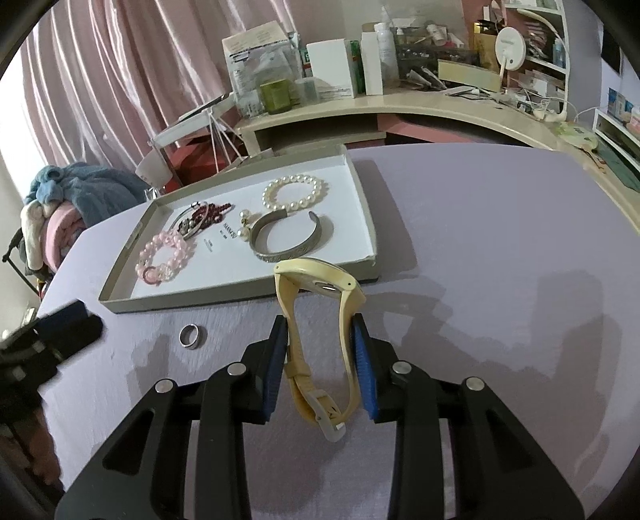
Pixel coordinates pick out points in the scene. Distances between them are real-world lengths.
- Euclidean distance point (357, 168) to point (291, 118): 38.0 centimeters.
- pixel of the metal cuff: (286, 236)
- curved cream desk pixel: (440, 104)
